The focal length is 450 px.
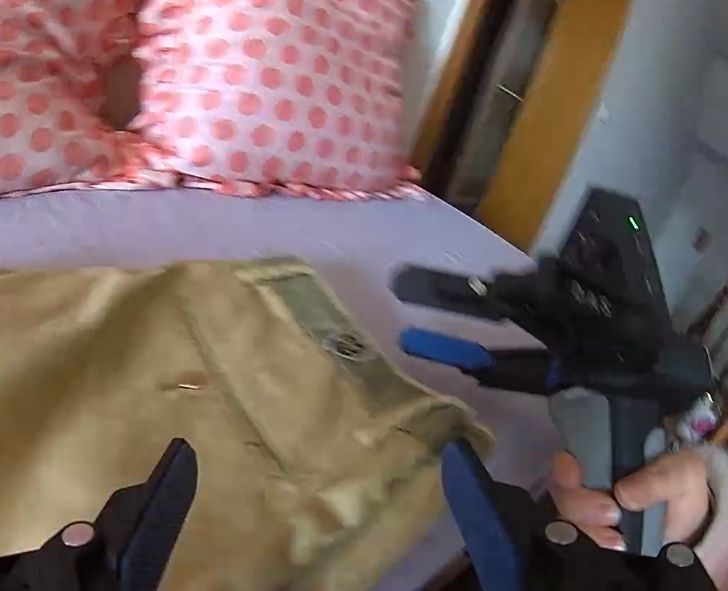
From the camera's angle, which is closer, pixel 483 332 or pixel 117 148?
pixel 483 332

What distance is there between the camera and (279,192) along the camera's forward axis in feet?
1.801

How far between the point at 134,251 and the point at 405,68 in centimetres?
74.7

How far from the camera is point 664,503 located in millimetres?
160

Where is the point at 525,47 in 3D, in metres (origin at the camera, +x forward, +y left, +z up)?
(1.657, -0.735, 1.107)

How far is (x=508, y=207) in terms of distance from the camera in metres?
1.965

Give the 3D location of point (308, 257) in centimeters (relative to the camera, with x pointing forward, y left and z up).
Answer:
(41.2, 5.2, 3.6)

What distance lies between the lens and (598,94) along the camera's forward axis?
1.609 m

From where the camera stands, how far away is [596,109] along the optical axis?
1.672m

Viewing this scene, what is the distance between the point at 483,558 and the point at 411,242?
0.489 m

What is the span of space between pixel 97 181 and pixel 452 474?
1.529ft

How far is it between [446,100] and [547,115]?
1053 millimetres

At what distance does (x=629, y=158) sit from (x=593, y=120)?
3.038 ft

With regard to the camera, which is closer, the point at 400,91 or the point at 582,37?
the point at 400,91

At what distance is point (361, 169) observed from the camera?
2.006ft

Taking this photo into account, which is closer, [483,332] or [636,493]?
[636,493]

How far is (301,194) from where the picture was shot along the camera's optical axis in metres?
0.572

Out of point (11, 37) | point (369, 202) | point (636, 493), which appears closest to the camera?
point (636, 493)

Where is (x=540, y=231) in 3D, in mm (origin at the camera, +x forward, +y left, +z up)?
(1891, -804, 299)

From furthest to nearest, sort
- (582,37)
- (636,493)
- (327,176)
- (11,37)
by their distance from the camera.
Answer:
(582,37), (327,176), (11,37), (636,493)

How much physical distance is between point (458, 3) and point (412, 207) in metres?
0.562

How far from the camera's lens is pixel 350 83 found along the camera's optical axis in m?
0.555

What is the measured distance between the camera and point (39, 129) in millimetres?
335
